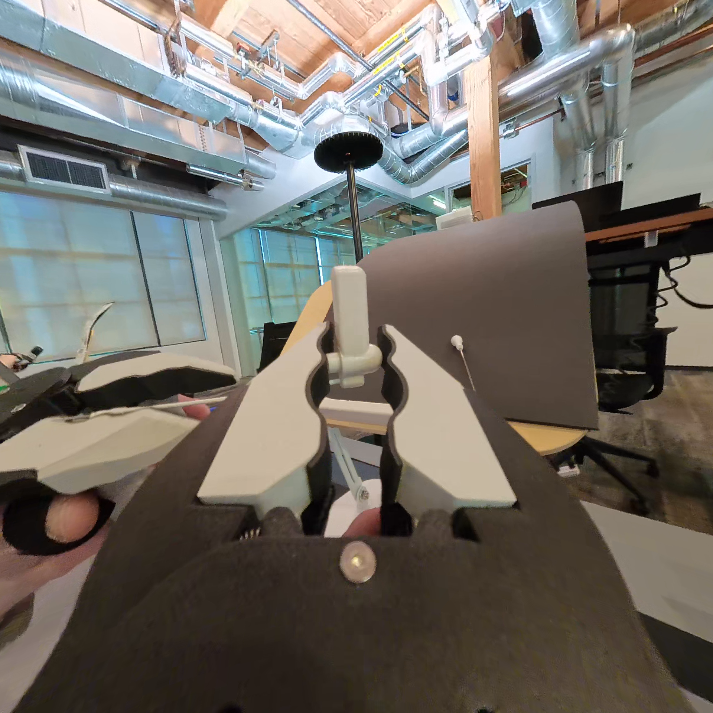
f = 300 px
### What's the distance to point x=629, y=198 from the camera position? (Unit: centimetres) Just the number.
318

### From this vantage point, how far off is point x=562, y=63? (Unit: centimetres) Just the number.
208

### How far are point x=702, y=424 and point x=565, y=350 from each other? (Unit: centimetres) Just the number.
283

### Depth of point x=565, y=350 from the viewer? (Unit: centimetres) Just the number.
24

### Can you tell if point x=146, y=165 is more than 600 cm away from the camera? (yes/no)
No

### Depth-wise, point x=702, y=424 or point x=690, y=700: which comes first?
point x=690, y=700

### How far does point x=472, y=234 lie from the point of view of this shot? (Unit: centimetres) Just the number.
44

